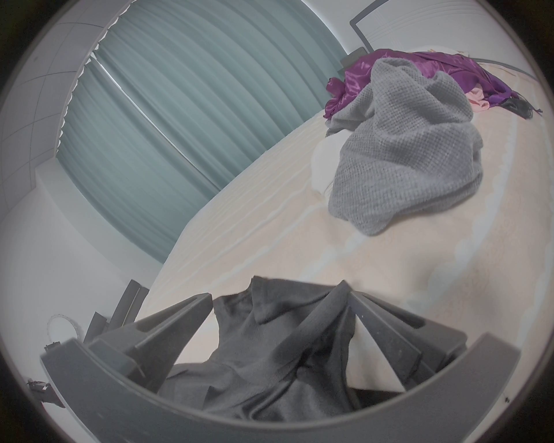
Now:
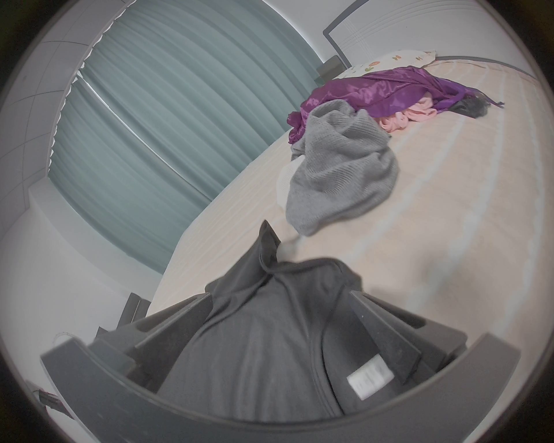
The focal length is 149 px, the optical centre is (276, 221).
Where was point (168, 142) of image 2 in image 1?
[180, 126]
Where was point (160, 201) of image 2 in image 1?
[168, 187]
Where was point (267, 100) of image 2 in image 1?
[288, 88]
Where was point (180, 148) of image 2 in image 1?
[192, 133]
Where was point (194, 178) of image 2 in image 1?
[205, 165]
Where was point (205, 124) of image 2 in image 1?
[220, 109]
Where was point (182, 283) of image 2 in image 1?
[179, 279]
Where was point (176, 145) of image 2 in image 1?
[188, 130]
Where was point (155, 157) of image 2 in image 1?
[165, 141]
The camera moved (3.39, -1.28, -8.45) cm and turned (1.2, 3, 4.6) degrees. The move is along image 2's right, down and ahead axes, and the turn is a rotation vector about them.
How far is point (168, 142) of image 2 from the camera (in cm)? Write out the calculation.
In image 1: (180, 126)
Lens distortion: too large to triangulate
Depth by eye ≈ 105.8 cm
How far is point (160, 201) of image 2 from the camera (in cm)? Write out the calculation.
In image 1: (168, 187)
Lens distortion: too large to triangulate
Depth by eye ≈ 133.2 cm
